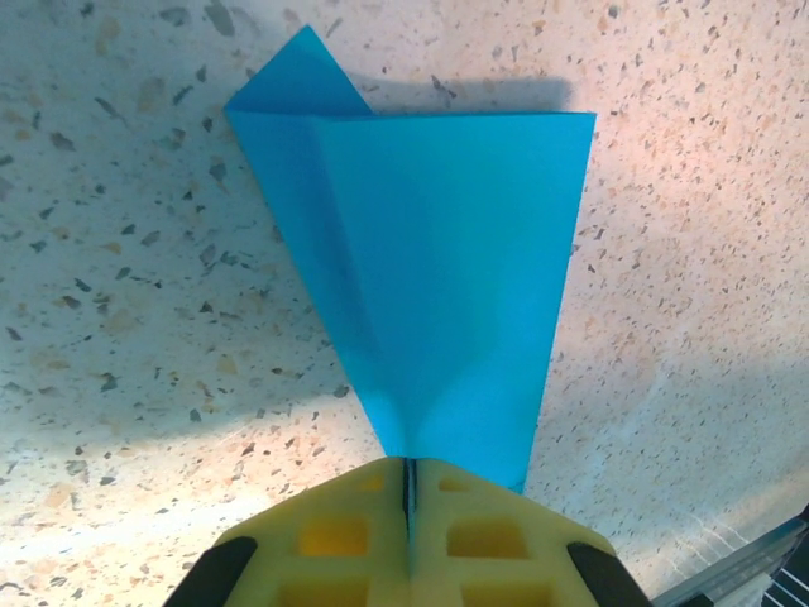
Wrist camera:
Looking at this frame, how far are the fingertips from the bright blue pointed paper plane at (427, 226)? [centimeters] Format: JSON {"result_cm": 4.9}
